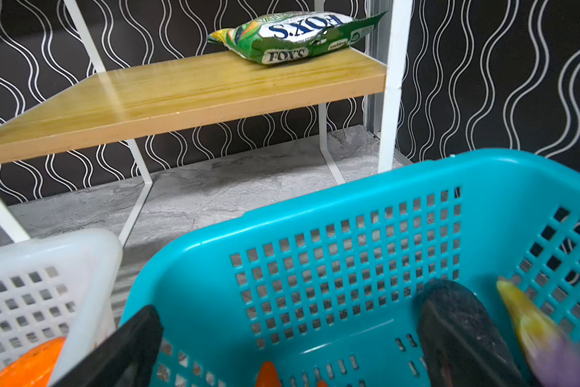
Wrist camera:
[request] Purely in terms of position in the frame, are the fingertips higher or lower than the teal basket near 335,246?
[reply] Lower
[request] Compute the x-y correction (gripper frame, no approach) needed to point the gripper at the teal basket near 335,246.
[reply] Right 3.3 cm; down 3.5 cm
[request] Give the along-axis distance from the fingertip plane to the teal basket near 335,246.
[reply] Approx. 7.5 cm
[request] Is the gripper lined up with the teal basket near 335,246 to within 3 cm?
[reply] No
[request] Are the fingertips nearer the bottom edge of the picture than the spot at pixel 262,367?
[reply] No
